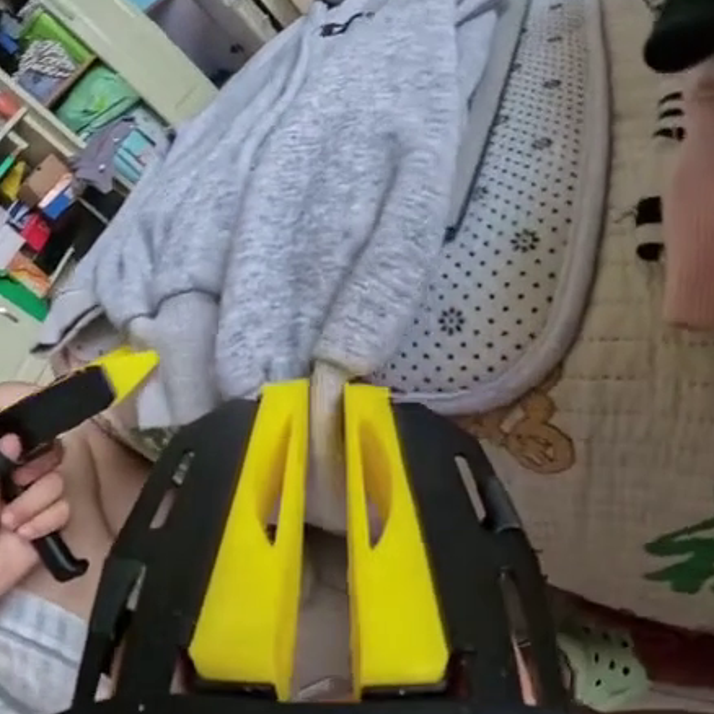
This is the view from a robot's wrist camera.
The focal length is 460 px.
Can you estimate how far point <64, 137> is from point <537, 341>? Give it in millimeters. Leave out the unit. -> 3064
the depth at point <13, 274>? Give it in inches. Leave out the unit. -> 91.7
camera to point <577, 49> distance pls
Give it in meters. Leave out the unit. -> 0.291
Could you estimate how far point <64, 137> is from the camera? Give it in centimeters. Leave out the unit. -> 226.7
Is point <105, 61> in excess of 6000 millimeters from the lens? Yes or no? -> no
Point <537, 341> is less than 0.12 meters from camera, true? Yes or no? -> no
